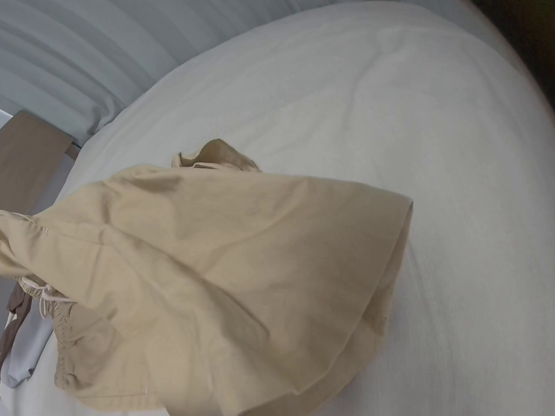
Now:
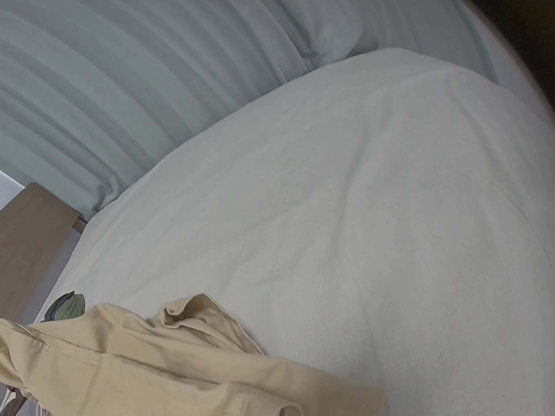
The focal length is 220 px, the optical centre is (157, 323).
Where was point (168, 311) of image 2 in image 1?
[182, 156]
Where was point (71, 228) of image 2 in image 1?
[64, 154]
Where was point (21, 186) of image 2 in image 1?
[9, 115]
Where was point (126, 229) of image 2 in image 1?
[126, 140]
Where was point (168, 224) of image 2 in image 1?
[173, 125]
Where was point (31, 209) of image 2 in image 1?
[21, 136]
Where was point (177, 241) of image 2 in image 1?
[184, 137]
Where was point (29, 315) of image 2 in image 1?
hidden
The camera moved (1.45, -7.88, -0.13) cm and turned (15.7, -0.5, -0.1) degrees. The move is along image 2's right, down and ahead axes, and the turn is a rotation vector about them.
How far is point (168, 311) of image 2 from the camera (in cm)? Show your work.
Match in image 1: (182, 156)
Lens distortion: too large to triangulate
Estimated depth ≈ 18.8 cm
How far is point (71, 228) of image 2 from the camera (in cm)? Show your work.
Match in image 1: (64, 154)
Lens distortion: too large to triangulate
Estimated depth ≈ 131.6 cm
